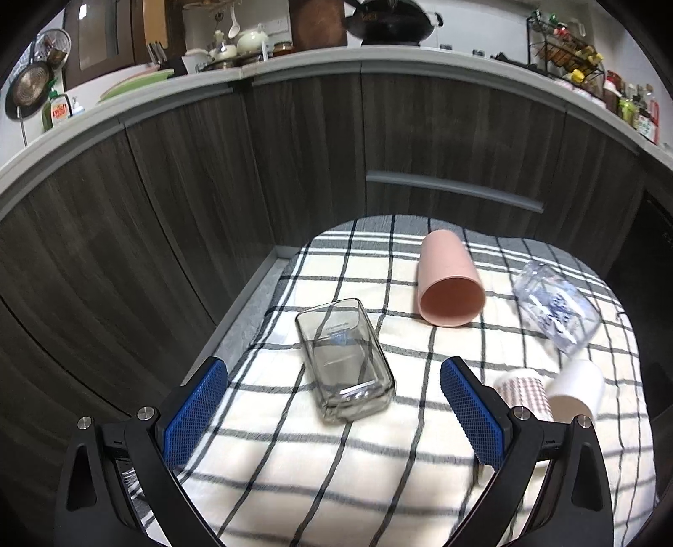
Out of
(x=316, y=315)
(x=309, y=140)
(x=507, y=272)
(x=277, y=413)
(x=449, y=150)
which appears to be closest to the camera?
(x=277, y=413)

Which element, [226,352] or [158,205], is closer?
[158,205]

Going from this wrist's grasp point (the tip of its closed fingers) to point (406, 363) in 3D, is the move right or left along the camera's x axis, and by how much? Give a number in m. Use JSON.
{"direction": "right", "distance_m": 0.073}

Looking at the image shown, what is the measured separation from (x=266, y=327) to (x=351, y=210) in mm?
656

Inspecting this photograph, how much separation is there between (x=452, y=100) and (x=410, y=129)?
0.503 ft

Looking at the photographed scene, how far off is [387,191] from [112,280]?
0.78 meters

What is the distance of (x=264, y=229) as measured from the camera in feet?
3.19

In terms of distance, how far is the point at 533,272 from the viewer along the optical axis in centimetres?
23.9

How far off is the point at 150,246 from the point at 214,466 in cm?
51.2

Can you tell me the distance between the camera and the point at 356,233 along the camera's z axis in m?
0.41

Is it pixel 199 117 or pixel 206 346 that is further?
pixel 206 346

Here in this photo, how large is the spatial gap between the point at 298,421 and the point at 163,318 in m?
0.53

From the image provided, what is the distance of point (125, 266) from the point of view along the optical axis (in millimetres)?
422

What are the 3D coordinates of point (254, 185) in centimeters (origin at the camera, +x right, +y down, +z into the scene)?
(-28.2, -35.5, 84.2)

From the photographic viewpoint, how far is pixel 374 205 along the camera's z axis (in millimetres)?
816

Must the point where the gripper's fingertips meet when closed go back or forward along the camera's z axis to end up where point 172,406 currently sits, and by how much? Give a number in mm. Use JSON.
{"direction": "back", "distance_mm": 65}

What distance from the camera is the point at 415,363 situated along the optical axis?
0.24 metres

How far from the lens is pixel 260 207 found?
91.2cm

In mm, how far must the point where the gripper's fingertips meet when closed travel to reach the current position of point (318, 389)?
77

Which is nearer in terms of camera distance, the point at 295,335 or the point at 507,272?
the point at 295,335

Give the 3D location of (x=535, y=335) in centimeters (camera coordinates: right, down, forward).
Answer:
(25.0, 6.3, 24.4)

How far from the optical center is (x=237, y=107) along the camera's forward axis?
63.1 cm

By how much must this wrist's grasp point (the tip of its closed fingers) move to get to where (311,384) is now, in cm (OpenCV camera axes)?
(-2.2, 6.1, 10.6)

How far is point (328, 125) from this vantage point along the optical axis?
0.66 m

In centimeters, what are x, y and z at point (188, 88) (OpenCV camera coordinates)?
(-36.0, -48.7, 42.3)

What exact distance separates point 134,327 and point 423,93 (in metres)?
0.93

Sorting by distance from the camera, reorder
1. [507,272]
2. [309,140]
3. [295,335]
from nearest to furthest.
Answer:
[295,335] < [507,272] < [309,140]
